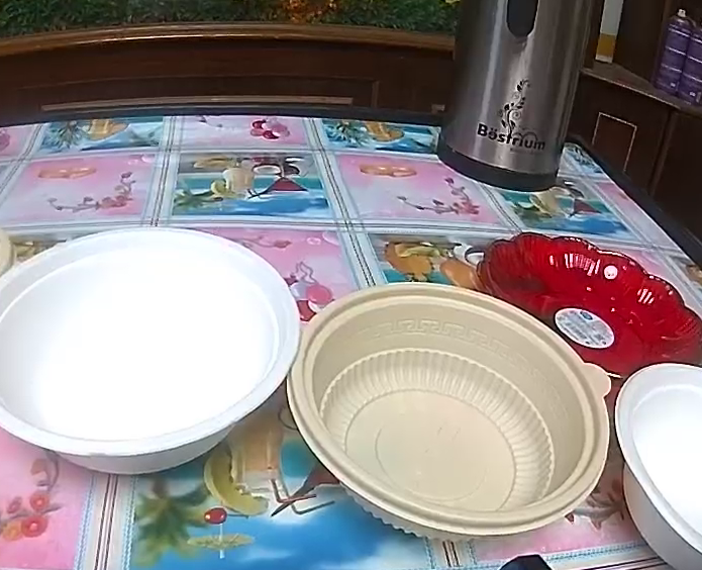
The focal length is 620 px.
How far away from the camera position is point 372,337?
0.308m

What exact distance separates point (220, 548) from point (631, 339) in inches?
11.87

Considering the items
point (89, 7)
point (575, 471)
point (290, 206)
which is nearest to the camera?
point (575, 471)

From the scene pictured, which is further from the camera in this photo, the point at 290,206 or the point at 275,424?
the point at 290,206

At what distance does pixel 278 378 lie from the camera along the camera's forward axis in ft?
0.783

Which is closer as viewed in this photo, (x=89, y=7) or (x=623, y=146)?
(x=89, y=7)

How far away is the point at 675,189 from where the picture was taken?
141.3cm

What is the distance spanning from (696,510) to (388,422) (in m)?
0.175

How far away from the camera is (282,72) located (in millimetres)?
1265

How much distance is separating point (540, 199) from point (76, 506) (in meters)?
0.483

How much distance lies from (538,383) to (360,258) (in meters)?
0.171

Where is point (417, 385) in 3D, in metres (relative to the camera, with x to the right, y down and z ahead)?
(0.035, 0.051, 0.320)

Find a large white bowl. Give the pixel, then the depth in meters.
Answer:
[128, 350], 0.309 meters

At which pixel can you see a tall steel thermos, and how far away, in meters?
(522, 31), 0.483 meters

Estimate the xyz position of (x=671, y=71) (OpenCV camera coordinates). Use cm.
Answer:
(80.3, -54.1, 133.0)

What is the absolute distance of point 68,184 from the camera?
0.483m

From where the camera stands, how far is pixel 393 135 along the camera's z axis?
0.648m

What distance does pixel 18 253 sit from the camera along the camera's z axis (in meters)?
0.387

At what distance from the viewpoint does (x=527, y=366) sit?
302 millimetres
